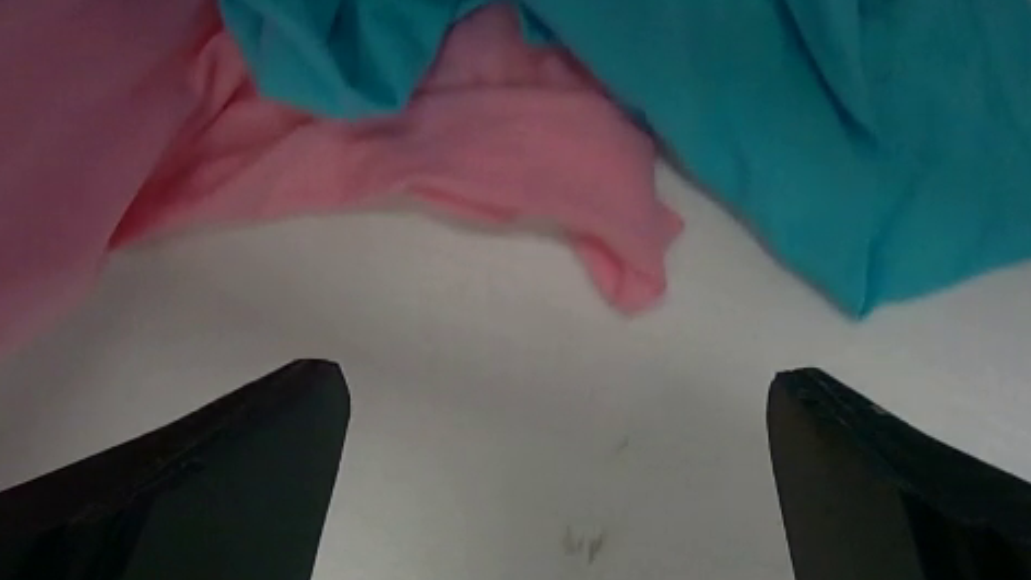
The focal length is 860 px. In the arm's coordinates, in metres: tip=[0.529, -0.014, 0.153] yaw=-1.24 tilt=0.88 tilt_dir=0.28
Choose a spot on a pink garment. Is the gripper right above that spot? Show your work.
Pink garment: at (508, 134)
Where the gripper would land: (545, 336)
Gap right in the picture ≈ -0.012 m
Gap up in the picture ≈ 0.060 m
Picture right, in the arm's axes = (cos(yaw), sin(yaw)) = (cos(-1.24), sin(-1.24)) = (0.325, -0.946)
Picture up, in the arm's axes = (-sin(yaw), cos(yaw)) = (0.946, 0.325)
Move = gap right × picture right + gap up × picture up = -0.012 × (0.325, -0.946) + 0.060 × (0.946, 0.325) = (0.053, 0.031) m
Goal = tip + move = (0.529, -0.014) + (0.053, 0.031) = (0.582, 0.017) m
Length of the move = √(0.053² + 0.031²) = 0.061 m
Lined up (within 0.02 m)? 0.061 ≥ 0.02, so no
